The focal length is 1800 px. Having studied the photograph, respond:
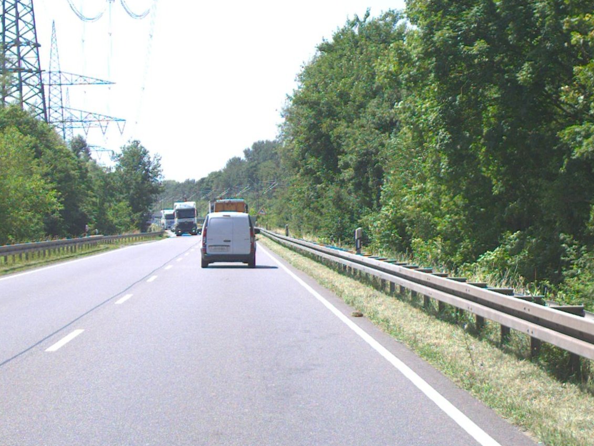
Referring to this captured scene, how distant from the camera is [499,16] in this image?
39.9 m

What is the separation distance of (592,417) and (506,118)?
110 ft

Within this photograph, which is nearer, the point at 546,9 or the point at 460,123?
the point at 546,9

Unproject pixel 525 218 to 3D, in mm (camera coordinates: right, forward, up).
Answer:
(6533, 51576, 133)

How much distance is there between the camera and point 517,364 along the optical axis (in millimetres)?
17332

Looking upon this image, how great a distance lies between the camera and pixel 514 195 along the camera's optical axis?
169ft

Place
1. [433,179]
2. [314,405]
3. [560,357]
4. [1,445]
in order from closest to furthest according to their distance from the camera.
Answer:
[1,445]
[314,405]
[560,357]
[433,179]

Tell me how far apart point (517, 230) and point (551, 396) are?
36.0 m

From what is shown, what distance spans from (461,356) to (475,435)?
21.0ft

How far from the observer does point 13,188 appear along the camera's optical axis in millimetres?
78137

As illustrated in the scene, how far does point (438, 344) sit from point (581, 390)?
244 inches

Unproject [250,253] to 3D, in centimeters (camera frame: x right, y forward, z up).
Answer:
(-146, 5580, -94)

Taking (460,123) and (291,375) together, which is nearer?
(291,375)

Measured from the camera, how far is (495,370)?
1695 cm

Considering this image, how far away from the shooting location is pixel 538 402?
47.5 ft

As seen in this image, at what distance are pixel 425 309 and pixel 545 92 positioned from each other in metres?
13.6

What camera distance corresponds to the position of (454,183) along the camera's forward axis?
52.7m

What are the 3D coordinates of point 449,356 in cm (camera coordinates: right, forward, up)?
(163, 1917, -141)

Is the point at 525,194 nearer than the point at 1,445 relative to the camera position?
No

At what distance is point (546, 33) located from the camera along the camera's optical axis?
3908cm

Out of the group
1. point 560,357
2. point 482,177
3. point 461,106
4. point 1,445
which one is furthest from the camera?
point 482,177

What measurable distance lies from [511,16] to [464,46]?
3.93 ft

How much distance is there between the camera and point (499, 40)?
1557 inches
